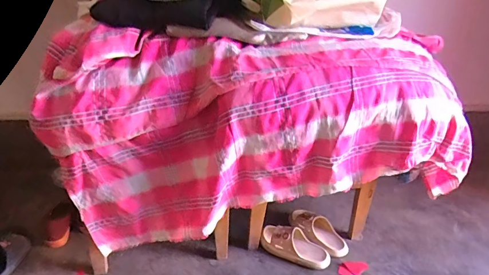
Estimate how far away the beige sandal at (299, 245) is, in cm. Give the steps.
Opposite edges: (261, 232), (331, 258)
True size ~ 22.8 cm
Size in pixels = sqrt((331 - 261)**2 + (258 - 232)**2) = 75 px
Focal length ~ 360 px
Distance = focal length * true size / size in pixels = 360 * 22.8 / 75 = 109.4 cm
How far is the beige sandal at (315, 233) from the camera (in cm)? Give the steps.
Opposite edges: (293, 210), (348, 253)
True size ~ 22.5 cm
Size in pixels = sqrt((348 - 293)**2 + (253 - 210)**2) = 70 px
Distance = focal length * true size / size in pixels = 360 * 22.5 / 70 = 115.7 cm
